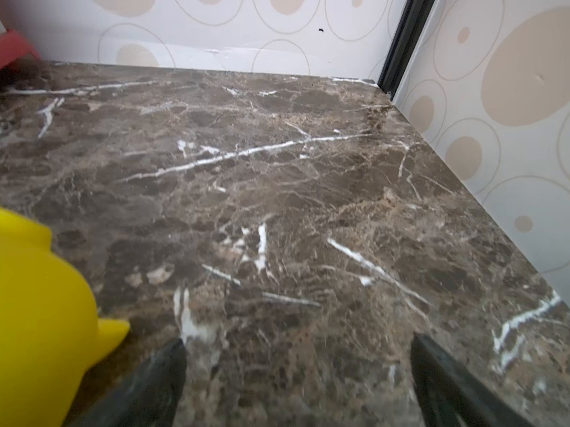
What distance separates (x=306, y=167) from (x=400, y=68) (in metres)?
0.327

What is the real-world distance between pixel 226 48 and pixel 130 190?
293mm

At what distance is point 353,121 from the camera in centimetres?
31.7

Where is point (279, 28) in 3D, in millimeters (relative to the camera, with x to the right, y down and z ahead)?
(-8, -275, 380)

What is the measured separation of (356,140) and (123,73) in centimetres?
31.8

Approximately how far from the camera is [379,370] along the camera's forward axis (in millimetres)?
140

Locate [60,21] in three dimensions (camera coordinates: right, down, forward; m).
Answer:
(-0.301, -0.242, 0.339)

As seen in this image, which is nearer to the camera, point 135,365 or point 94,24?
point 135,365

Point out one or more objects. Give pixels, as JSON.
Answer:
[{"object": "yellow pig", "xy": [13, 295]}]

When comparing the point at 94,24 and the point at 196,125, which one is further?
the point at 94,24

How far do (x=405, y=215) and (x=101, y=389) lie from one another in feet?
0.793

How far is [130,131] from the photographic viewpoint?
256 millimetres

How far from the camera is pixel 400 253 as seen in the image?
0.635 ft

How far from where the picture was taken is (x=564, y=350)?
0.513 feet

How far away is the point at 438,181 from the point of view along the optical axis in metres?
0.257

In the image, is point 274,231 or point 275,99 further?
point 275,99

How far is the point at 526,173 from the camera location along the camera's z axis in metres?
0.256

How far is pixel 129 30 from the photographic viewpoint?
13.97 inches
